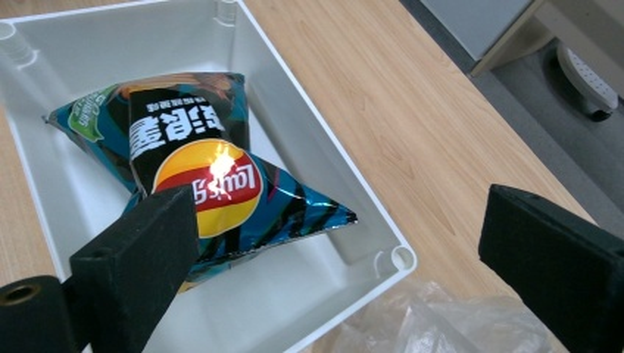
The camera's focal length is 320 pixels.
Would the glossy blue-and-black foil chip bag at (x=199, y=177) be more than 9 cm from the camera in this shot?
yep

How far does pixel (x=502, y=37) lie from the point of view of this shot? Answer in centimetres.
124 cm

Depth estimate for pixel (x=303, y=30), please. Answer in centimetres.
42 cm

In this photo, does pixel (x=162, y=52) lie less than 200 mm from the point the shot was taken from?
nope

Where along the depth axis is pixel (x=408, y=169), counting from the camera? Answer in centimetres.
35 cm

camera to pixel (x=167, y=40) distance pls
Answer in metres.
0.30 m

